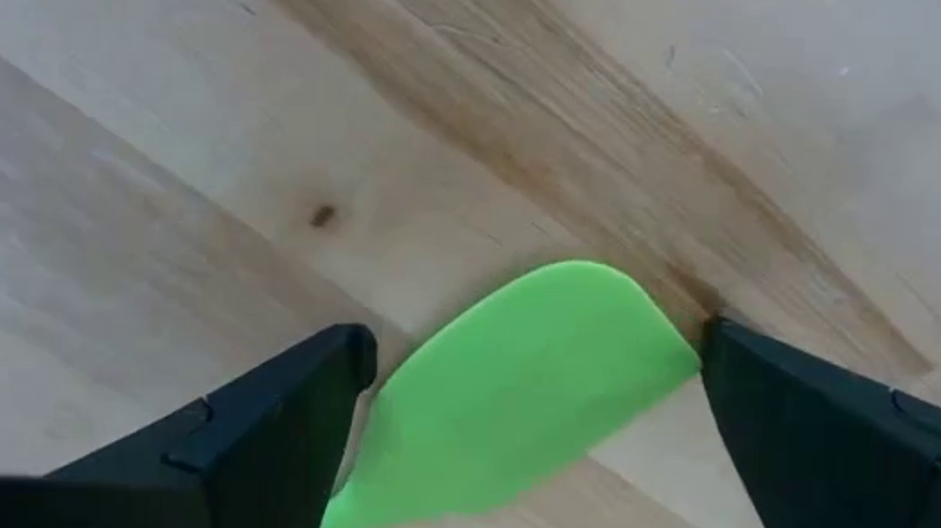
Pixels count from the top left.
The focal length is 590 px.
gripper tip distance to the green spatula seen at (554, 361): 2 cm
